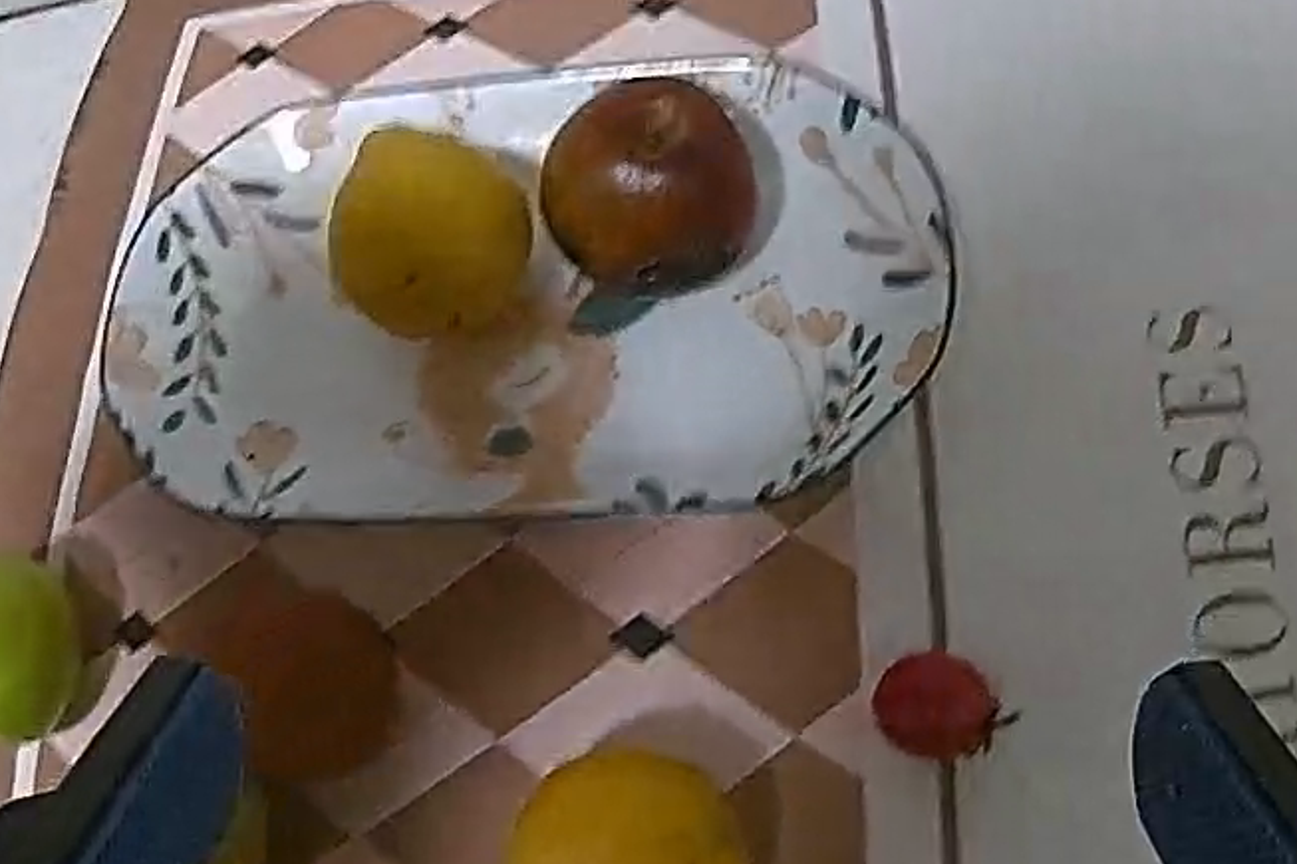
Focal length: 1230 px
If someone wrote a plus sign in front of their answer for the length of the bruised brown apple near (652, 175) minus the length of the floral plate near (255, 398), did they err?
yes

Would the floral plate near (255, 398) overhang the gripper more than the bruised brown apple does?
yes

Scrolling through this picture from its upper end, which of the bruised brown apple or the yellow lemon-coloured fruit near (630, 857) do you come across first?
the bruised brown apple

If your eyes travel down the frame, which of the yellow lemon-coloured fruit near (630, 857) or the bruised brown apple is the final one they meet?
the yellow lemon-coloured fruit

